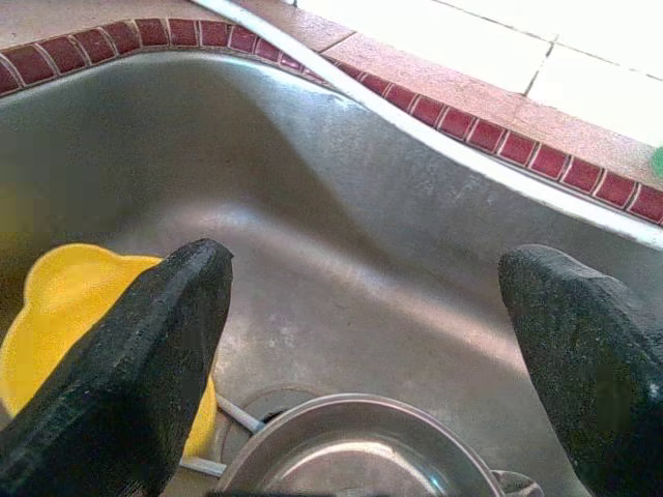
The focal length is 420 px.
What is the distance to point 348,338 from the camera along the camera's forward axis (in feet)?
0.993

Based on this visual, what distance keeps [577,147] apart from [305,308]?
0.702ft

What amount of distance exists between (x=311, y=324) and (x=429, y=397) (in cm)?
9.7

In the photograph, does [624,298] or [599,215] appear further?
[599,215]

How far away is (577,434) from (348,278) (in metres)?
0.258

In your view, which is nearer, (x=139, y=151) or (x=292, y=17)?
(x=139, y=151)

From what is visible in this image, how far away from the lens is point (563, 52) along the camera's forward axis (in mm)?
272

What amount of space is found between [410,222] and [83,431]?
0.253 metres

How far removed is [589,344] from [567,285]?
0.039 ft

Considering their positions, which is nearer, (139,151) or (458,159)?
(458,159)

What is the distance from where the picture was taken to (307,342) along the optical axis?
29.4 cm

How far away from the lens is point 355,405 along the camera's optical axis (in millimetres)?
246

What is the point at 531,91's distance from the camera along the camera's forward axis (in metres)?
0.292

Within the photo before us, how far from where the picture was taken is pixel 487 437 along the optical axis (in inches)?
10.75

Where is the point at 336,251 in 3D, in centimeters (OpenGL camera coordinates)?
(0.5, -0.7, -32.7)

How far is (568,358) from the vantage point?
72 millimetres

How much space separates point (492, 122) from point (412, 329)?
0.519ft

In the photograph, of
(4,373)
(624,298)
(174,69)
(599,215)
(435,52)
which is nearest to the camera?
(624,298)

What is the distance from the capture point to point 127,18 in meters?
0.253

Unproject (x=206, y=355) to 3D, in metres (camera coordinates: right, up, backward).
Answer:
(-0.024, -0.022, -0.080)

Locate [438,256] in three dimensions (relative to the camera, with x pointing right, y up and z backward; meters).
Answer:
(0.078, -0.010, -0.294)

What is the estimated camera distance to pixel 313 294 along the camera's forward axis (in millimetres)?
318

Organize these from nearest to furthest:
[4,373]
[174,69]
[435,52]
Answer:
[4,373] → [174,69] → [435,52]
